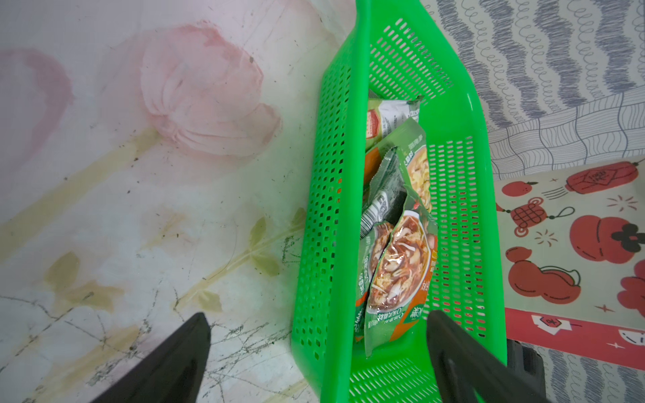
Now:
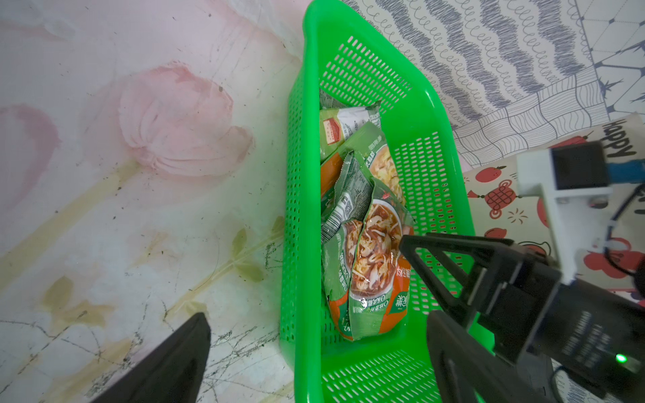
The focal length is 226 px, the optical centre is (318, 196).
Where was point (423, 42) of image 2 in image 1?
[466, 35]
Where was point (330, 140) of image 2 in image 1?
[368, 134]
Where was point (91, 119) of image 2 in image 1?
[109, 76]
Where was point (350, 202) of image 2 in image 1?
[386, 202]
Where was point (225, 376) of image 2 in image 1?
[233, 372]
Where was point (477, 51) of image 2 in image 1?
[522, 54]
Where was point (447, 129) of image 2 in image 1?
[483, 136]
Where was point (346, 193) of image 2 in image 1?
[383, 192]
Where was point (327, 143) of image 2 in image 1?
[366, 137]
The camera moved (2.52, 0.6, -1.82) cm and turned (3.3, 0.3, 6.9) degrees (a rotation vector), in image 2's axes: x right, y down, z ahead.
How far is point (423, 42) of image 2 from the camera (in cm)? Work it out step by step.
Same point in image 1: (466, 35)
Lens distortion: small, but non-square pixels can throw off triangulation
Depth ≈ 44.7 cm
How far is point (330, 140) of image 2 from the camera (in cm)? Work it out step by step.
Same point in image 1: (368, 134)
Lens distortion: small
Without the rotation = (368, 134) rotated by (-3.3, -0.3, -6.9) degrees = (359, 142)
Shift in x = 359 - 330 = 29 px
Pixels from centre = 359 - 318 = 41 px
Depth = (focal length × move right - pixels from centre × move ahead) / shift = (226 × 2.52 - 41 × (-1.82)) / 29 = (569.52 - (-74.62)) / 29 = 644.14 / 29 = 22.2 cm
